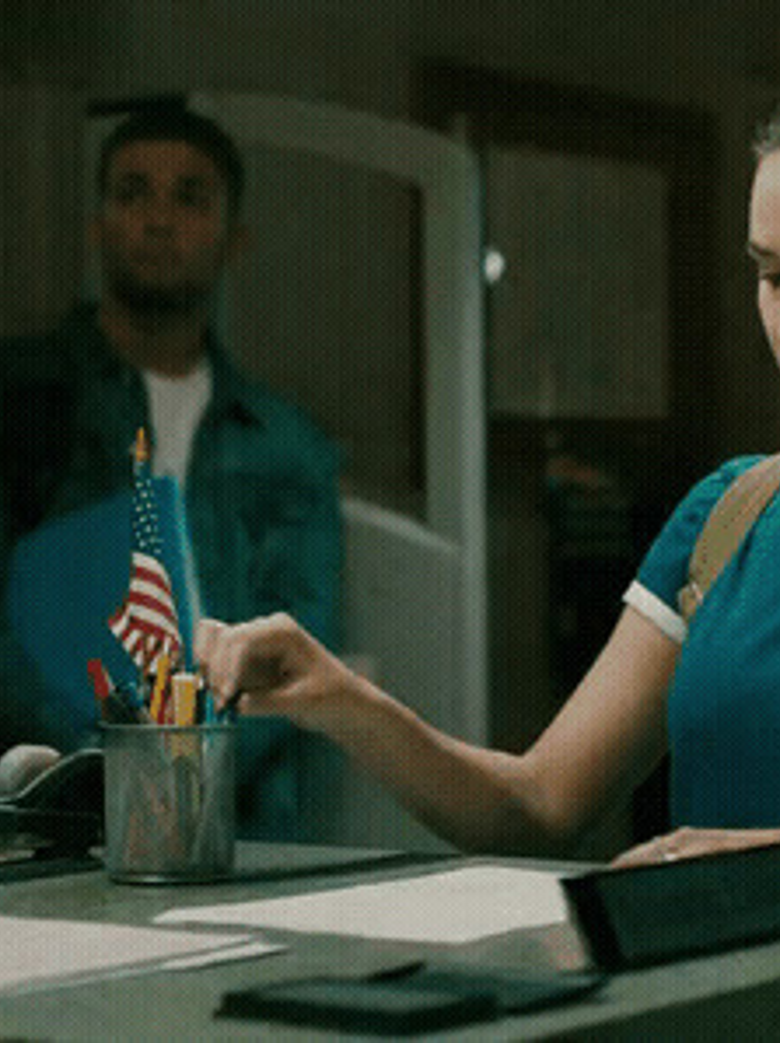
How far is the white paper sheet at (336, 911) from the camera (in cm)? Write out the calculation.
Edges: (185, 924), (559, 870)
Actual size ≈ 19.0 cm
Size in pixels = √((559 - 185)² + (924 - 870)²) = 378 px
Focal length ≈ 2640 px
Depth = focal length · actual size / size in pixels = 2640 · 19.0 / 378 = 132.7 cm
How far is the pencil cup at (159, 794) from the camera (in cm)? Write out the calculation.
Edges: (167, 725), (167, 883)
Actual size ≈ 8.6 cm
Size in pixels = 883 - 725 = 158 px
Depth = focal length · actual size / size in pixels = 2640 · 8.6 / 158 = 143.7 cm
